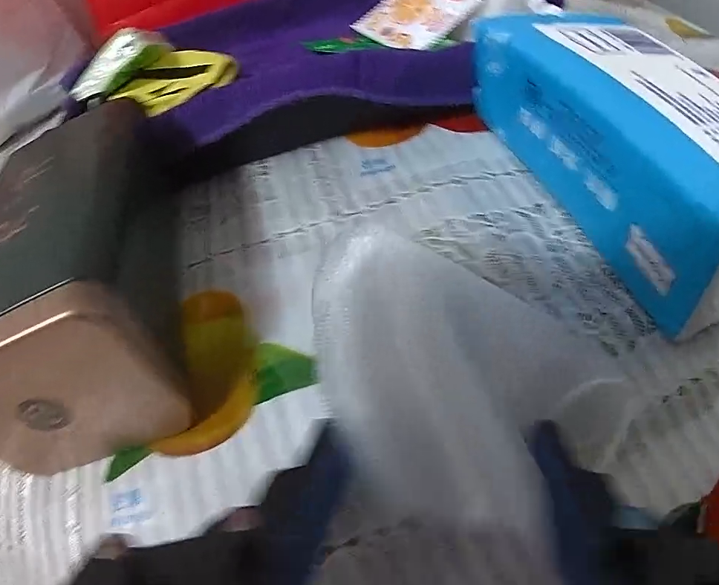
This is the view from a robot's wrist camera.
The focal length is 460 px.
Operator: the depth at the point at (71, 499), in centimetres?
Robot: ~12.0 centimetres.
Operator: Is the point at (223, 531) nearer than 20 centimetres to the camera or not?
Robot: Yes.
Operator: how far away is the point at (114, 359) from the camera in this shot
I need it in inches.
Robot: ~4.0 inches.
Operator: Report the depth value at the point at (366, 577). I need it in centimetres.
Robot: ~10.0 centimetres.
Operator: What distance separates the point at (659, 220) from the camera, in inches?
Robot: ~4.3 inches.
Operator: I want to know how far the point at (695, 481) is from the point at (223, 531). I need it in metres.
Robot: ~0.126 metres.
